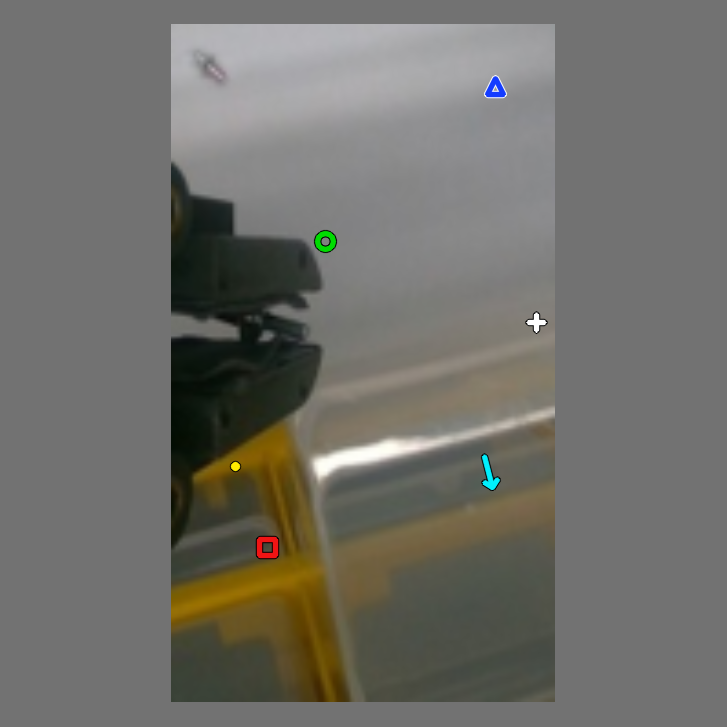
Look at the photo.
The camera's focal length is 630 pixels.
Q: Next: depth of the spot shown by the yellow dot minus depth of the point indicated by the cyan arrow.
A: Around 0.057 meters
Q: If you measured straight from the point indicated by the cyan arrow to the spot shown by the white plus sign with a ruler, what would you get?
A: Around 0.133 meters
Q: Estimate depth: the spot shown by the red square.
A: Around 0.233 meters
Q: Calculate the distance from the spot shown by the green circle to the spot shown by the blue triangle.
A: Around 0.117 meters
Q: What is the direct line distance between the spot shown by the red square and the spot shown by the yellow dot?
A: Around 0.076 meters
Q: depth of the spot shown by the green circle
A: Around 0.308 meters
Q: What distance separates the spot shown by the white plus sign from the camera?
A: Around 0.350 meters
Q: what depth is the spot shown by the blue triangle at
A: Around 0.305 meters
